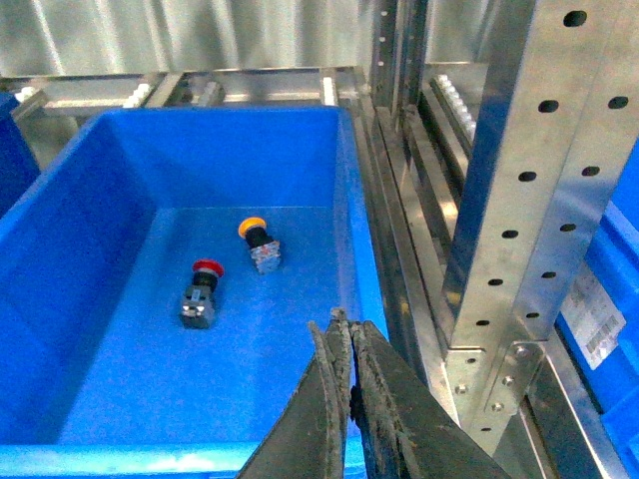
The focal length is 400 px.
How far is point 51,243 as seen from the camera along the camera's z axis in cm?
42.0

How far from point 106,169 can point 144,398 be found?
0.311 m

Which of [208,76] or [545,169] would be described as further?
[208,76]

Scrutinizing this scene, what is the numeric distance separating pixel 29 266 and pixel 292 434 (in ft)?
1.411

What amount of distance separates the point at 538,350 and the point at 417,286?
0.147 m

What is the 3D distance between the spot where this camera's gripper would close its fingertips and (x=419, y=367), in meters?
0.334

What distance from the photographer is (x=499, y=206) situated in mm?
276

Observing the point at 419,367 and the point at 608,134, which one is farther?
the point at 419,367

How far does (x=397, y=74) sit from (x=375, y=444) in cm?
91.1

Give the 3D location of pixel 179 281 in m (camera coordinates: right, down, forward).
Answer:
(-0.190, 0.051, 0.536)

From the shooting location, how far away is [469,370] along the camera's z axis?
40.4cm

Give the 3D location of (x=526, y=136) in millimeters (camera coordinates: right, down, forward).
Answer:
(128, -67, 244)

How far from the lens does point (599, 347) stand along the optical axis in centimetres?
37.0

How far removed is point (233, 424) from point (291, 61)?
33.83 inches

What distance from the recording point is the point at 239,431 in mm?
392

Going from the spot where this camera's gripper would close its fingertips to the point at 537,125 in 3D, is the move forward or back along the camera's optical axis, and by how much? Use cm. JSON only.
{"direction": "forward", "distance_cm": 13.9}

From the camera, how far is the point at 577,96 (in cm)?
22.9

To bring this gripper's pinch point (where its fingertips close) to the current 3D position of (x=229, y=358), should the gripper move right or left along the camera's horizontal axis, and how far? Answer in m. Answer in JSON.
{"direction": "left", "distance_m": 0.111}

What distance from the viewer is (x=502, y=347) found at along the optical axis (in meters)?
0.385

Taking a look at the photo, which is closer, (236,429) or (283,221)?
(236,429)

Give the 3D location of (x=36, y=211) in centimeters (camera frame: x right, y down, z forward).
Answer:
(-28.9, -3.4, 40.1)

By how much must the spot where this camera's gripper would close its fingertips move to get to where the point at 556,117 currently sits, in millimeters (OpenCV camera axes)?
(134, -99, 136)

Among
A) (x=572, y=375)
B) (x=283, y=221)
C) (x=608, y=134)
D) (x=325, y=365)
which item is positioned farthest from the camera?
(x=283, y=221)

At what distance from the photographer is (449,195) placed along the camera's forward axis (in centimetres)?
68.9

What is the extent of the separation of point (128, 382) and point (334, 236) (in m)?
0.327

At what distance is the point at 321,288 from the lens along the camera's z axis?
529 millimetres

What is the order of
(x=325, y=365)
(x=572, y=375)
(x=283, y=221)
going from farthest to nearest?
(x=283, y=221) → (x=572, y=375) → (x=325, y=365)
